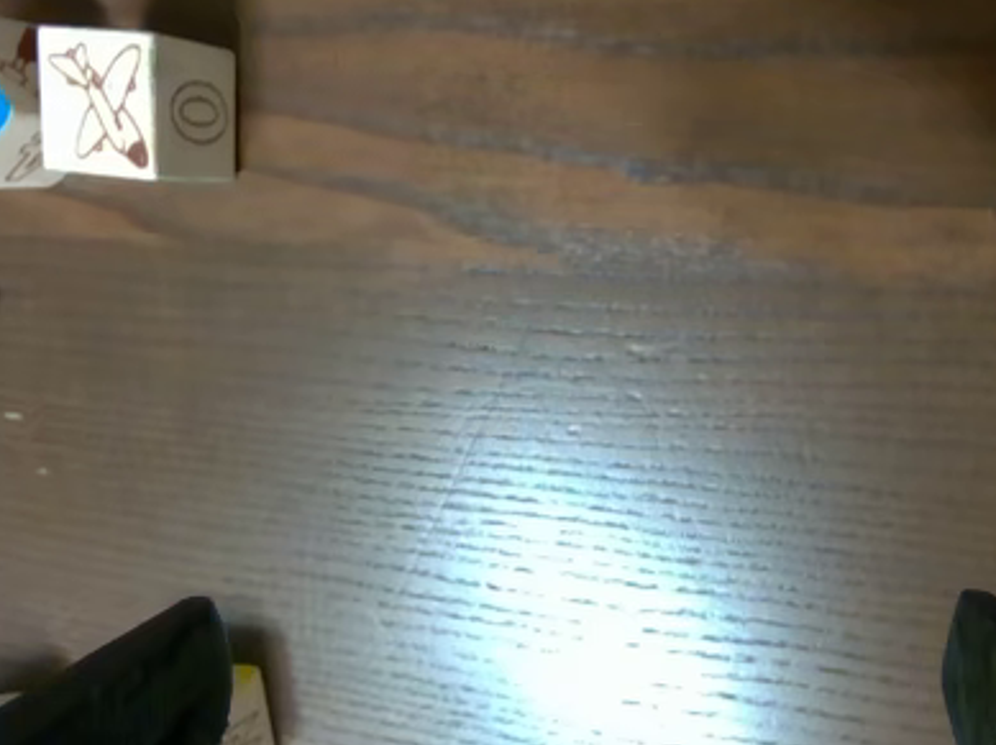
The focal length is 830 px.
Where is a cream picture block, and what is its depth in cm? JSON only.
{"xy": [136, 101], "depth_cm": 17.3}
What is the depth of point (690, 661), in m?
0.203
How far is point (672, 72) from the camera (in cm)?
17.6
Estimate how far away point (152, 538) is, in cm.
23.3
